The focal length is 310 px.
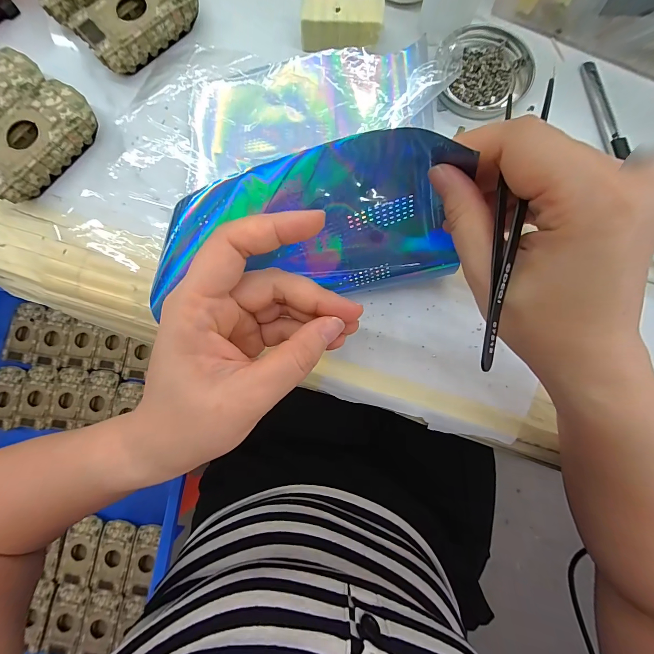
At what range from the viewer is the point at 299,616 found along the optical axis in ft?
0.582

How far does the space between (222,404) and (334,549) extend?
21.0 cm

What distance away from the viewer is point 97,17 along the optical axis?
0.240 metres

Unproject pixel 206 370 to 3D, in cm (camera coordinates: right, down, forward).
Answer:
(-5.3, 1.9, 13.5)

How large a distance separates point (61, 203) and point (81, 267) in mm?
63

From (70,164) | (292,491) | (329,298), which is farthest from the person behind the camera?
(292,491)

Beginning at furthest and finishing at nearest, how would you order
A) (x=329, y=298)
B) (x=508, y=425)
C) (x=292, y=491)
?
(x=292, y=491) → (x=508, y=425) → (x=329, y=298)

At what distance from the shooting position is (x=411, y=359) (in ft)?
0.761

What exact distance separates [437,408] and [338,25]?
30.7cm

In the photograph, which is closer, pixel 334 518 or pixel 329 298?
pixel 329 298

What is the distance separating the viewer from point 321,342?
0.153 metres

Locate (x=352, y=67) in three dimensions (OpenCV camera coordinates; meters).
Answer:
(0.020, -0.199, 0.235)

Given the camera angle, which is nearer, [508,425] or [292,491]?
[508,425]

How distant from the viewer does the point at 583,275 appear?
0.115m

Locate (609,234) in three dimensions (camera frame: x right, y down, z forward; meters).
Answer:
(0.096, -0.031, 0.106)

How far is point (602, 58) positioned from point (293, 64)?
0.265 metres

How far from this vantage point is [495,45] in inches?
10.29

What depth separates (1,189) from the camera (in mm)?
222

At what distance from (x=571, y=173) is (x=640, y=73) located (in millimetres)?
290

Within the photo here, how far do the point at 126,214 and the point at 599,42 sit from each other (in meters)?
0.415

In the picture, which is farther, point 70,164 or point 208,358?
point 70,164

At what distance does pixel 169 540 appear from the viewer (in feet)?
1.402

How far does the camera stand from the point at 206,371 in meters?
0.135
